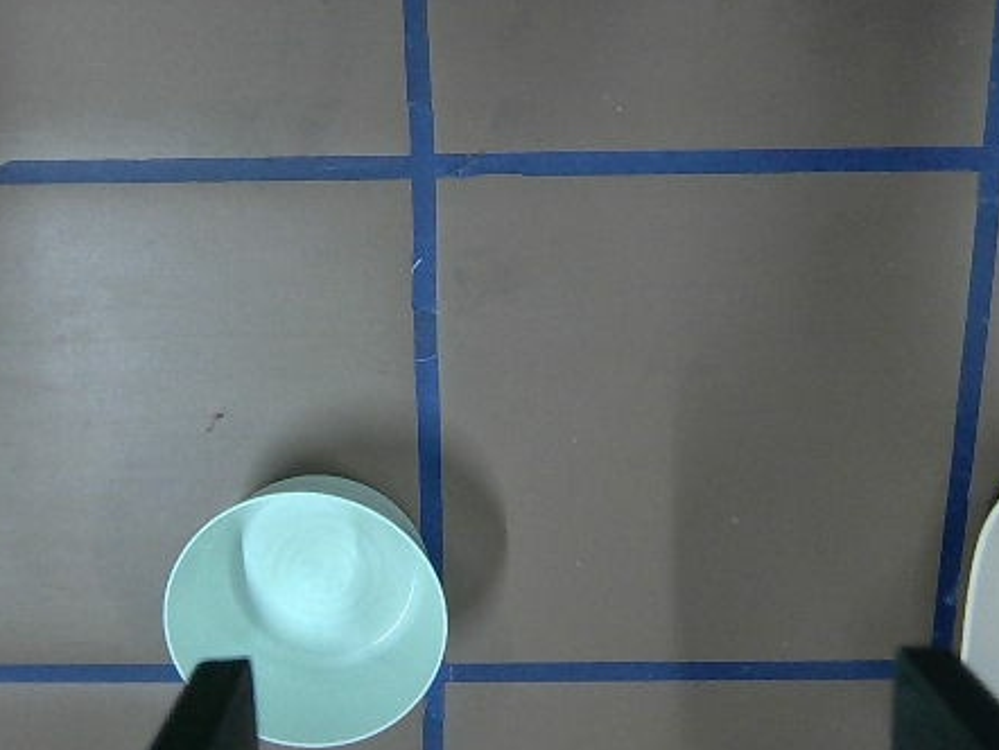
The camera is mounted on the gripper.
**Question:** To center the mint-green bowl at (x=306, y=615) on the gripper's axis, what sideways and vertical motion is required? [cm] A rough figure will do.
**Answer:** Move the gripper 10 centimetres to the left and 13 centimetres down.

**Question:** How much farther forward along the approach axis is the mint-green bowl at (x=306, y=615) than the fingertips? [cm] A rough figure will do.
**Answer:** Close to 32 centimetres.

